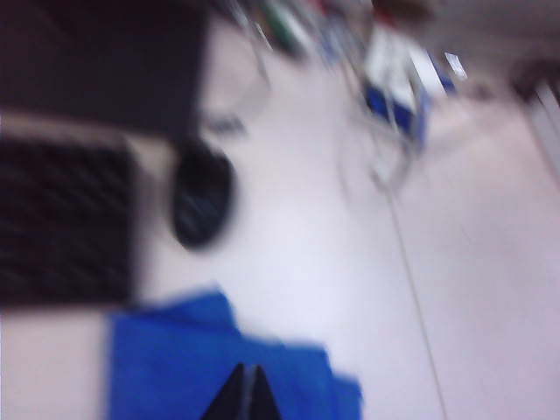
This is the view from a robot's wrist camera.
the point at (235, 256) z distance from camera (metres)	0.367
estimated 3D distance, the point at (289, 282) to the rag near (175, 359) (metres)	0.127
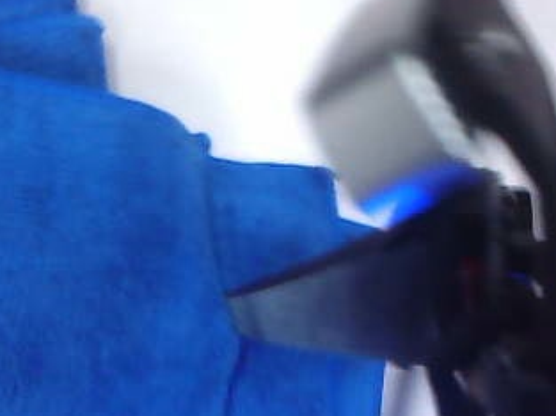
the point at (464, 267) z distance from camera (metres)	0.220
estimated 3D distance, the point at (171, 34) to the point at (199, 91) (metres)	0.022
